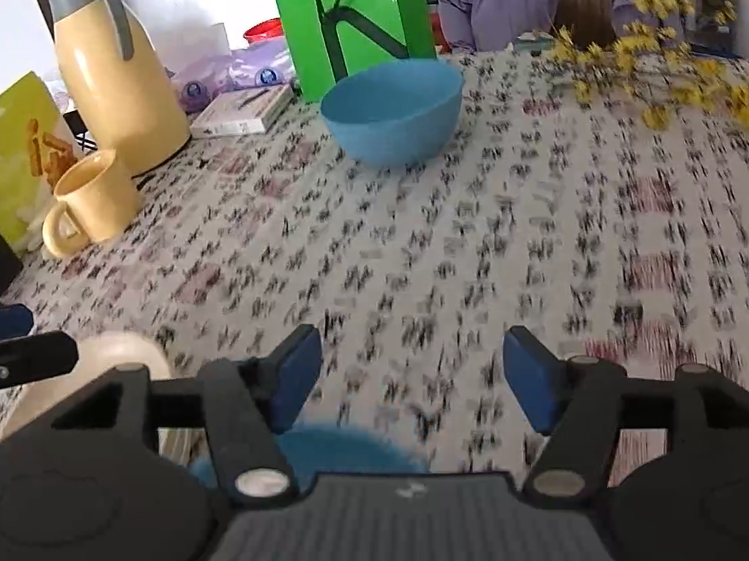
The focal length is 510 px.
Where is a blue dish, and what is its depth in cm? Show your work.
Location: (398, 127)
Endpoints: (328, 127), (460, 101)
Size in pixels = √((460 − 328)² + (127 − 101)²) = 135 px
Physical size ≈ 13.0 cm
Depth = focal length × physical size / size in pixels = 510 × 13.0 / 135 = 49.1 cm
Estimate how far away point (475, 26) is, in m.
1.208
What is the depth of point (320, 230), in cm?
47.3
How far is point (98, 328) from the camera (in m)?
0.423
